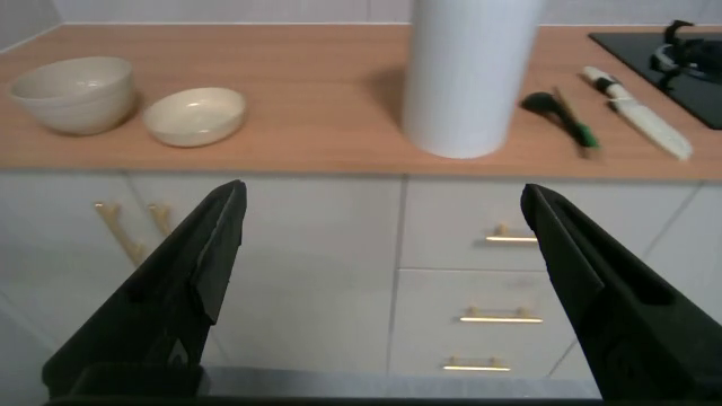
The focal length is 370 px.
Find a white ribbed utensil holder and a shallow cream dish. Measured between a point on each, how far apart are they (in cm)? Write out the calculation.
White ribbed utensil holder: at (468, 69), depth ≈ 37.7 cm
Shallow cream dish: at (194, 115), depth ≈ 53.3 cm
Difference across the image ≈ 35.1 cm
Depth difference = 53.3 - 37.7 = 15.6 cm
Total distance = √(difference across the image² + depth difference²) = √(35.1² + 15.6²) = 38.4 cm
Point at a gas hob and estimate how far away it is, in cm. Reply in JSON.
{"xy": [671, 56], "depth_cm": 66.7}
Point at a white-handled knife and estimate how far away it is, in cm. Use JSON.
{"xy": [637, 109], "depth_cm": 52.8}
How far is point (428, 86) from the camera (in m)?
0.411
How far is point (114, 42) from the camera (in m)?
0.789
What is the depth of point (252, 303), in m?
0.714
